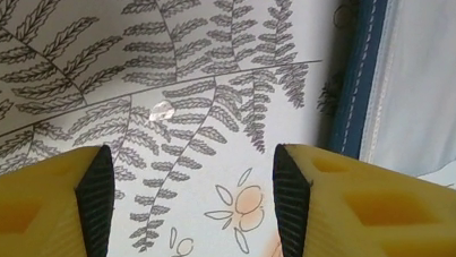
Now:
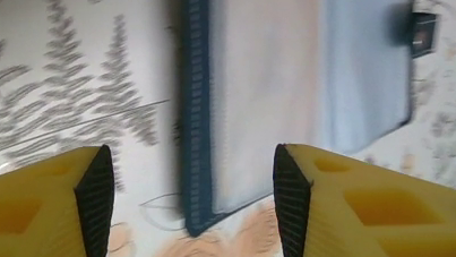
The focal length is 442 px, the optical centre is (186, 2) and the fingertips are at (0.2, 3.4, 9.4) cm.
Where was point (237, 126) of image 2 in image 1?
[392, 99]
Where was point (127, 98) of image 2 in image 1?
[284, 51]
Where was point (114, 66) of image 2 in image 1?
[279, 13]
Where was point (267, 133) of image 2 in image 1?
[417, 113]
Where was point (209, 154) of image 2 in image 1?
[363, 125]
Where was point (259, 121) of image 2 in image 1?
[414, 98]
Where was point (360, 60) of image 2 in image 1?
out of view
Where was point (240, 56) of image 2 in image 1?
[410, 22]
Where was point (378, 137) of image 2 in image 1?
out of view
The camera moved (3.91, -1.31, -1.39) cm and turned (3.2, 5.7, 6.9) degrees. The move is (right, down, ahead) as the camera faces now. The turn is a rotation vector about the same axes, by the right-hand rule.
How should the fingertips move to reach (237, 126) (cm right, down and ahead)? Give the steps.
Same point in image 1: (392, 99)
Lens distortion: small
Without the rotation = (392, 99) rotated by (-3.2, -5.7, -6.9) degrees = (354, 98)
Disparity in x = 354 − 237 = 117 px
Pixels from centre = 354 − 186 = 168 px
Depth = (focal length × move right − pixels from centre × move ahead) ÷ disparity = (442 × 3.91 − 168 × (-1.39)) ÷ 117 = (1728.22 − (-233.52)) ÷ 117 = 1961.74 ÷ 117 = 16.8 cm
Right of the camera = (x − centre x) × depth ÷ focal length = (237 − 186) × 16.8 ÷ 442 = 1.9 cm
Down from the camera = (y − centre y) × depth ÷ focal length = (126 − 2) × 16.8 ÷ 442 = 4.7 cm
From the fingertips = (right, down, depth) − fingertips = (1.9, 4.7, 16.8) − (0.2, 3.4, 9.4) = (1.7, 1.3, 7.4) cm
Would the fingertips close on that exact spot? no
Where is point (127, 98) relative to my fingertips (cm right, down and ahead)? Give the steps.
Same point in image 1: (284, 51)
Lens distortion: small
Without the rotation = (284, 51) rotated by (-3.2, -5.7, -6.9) degrees = (246, 66)
Disparity in x = 246 − 127 = 119 px
Pixels from centre = 246 − 186 = 60 px
Depth = (focal length × move right − pixels from centre × move ahead) ÷ disparity = (442 × 3.91 − 60 × (-1.39)) ÷ 119 = (1728.22 − (-83.4)) ÷ 119 = 1811.62 ÷ 119 = 15.2 cm
Right of the camera = (x − centre x) × depth ÷ focal length = (127 − 186) × 15.2 ÷ 442 = -2.0 cm
Down from the camera = (y − centre y) × depth ÷ focal length = (98 − 2) × 15.2 ÷ 442 = 3.3 cm
From the fingertips = (right, down, depth) − fingertips = (-2.0, 3.3, 15.2) − (0.2, 3.4, 9.4) = (-2.2, -0.1, 5.8) cm
Would the fingertips close on that exact spot? no
